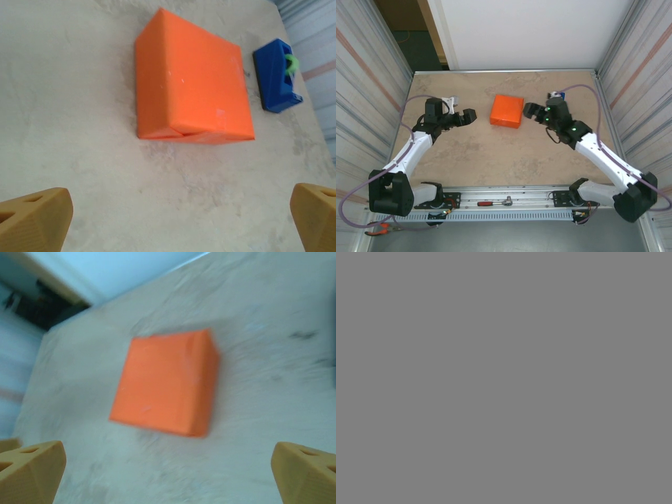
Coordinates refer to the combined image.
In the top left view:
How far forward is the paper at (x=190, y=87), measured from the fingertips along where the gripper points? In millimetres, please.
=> 175 mm.
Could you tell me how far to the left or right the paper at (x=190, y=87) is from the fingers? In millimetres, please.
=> Right 14 mm.
